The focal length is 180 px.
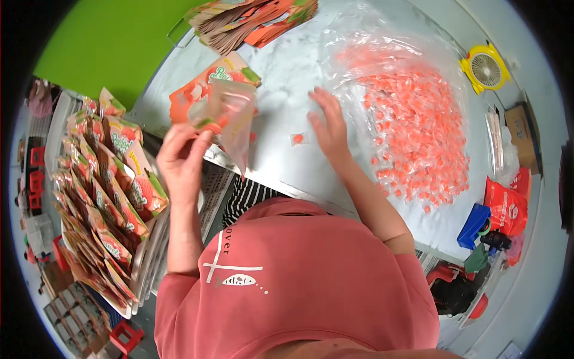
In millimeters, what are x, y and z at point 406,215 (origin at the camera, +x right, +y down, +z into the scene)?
(369, 92, 506)

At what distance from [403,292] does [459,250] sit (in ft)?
2.39

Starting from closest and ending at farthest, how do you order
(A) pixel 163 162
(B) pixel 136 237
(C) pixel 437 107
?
(A) pixel 163 162, (B) pixel 136 237, (C) pixel 437 107

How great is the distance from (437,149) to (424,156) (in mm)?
59

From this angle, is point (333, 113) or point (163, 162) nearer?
point (163, 162)

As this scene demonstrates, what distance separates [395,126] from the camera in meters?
0.43

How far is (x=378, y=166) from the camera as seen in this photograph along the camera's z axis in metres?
0.47

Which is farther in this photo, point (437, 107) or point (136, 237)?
point (437, 107)

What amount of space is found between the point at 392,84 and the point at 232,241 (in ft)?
1.72

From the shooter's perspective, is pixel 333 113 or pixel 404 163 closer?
pixel 333 113

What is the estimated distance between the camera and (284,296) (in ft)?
0.63

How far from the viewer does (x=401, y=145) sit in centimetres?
43.3

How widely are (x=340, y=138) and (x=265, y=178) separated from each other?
0.22m

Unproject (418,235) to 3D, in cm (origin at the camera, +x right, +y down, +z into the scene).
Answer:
(44.3, 17.0, 51.6)

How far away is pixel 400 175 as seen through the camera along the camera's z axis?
0.45 metres

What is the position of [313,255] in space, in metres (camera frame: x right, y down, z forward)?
(0.029, 0.093, 0.238)

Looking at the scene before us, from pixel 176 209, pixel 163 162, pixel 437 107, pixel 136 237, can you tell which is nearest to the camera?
pixel 163 162

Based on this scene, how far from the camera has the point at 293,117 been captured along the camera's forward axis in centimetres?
45.0

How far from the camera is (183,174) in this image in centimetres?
22.3

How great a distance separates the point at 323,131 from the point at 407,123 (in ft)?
0.99

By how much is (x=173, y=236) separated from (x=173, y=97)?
388 millimetres

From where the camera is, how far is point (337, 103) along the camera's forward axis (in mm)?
335

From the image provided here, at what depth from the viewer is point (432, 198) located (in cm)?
48.9
